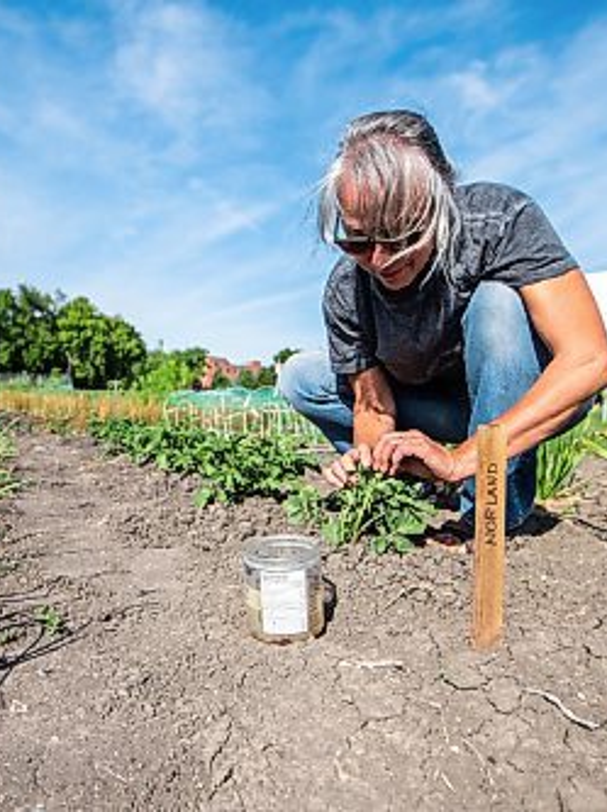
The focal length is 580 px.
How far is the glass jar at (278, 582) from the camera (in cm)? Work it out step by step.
Edges: (283, 534), (283, 643)
True span ~ 22.2 cm
Span in pixels = 643 - 534 = 109 px
Distance = focal length * true span / span in pixels = 580 * 22.2 / 109 = 118.1 cm
